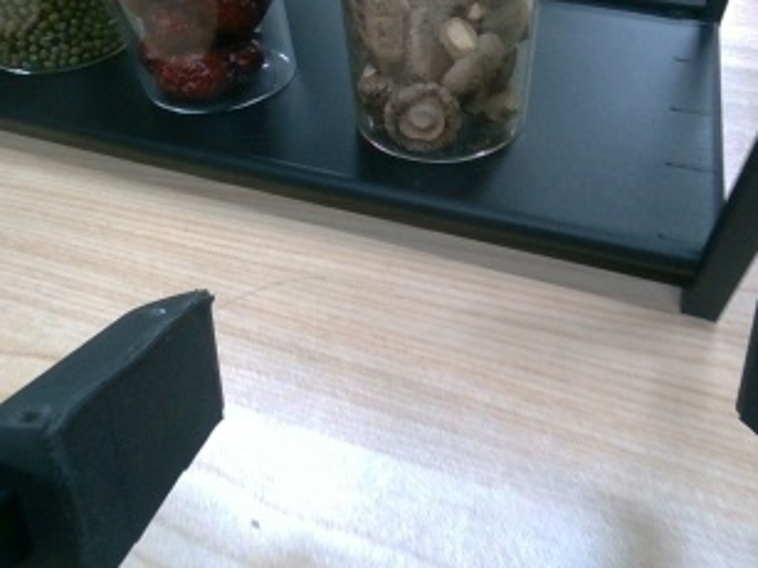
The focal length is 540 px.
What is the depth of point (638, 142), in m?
0.196
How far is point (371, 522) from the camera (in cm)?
11.4
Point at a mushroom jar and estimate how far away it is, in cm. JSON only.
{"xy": [440, 30], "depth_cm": 16.2}
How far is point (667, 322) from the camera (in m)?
0.150
